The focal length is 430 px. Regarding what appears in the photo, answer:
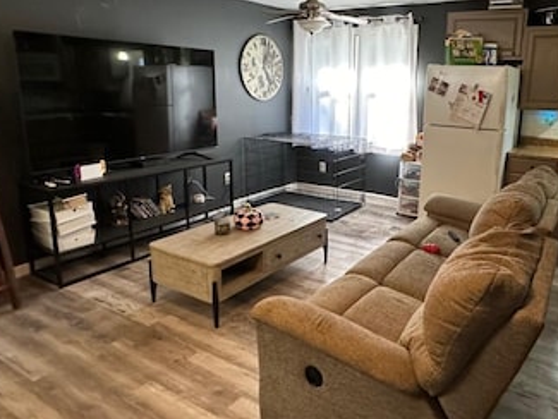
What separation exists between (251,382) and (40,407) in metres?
0.91

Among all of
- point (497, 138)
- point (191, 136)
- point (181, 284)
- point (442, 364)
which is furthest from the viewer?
point (191, 136)

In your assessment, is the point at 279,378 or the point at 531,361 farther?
the point at 531,361

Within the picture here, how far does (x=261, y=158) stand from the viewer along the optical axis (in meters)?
5.34

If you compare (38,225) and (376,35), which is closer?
(38,225)

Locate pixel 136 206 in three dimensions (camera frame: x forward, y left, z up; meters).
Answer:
(3.91, 1.13, 0.05)

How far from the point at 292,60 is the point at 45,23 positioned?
277cm

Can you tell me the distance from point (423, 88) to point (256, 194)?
2.32m

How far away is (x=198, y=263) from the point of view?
269 cm

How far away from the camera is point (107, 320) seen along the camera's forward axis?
293 centimetres

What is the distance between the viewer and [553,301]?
2789mm

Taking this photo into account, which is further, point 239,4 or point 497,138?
point 239,4

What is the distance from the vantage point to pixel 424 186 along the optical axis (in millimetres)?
3939

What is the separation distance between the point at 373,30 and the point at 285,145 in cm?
179

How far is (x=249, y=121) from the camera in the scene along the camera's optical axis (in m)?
5.09

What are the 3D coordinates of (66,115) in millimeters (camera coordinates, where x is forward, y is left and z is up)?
(3356, 1449, 683)

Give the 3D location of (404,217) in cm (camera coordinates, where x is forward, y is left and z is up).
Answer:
(462, -141, -8)

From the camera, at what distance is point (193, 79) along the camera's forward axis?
4036 mm

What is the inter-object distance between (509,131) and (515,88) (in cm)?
39

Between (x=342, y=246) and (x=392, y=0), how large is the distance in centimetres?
262

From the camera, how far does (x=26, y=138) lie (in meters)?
3.20

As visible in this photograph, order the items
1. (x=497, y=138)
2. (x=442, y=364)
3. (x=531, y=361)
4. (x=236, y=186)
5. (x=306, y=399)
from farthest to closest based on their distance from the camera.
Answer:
1. (x=236, y=186)
2. (x=497, y=138)
3. (x=531, y=361)
4. (x=306, y=399)
5. (x=442, y=364)

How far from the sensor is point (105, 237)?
3.61 metres
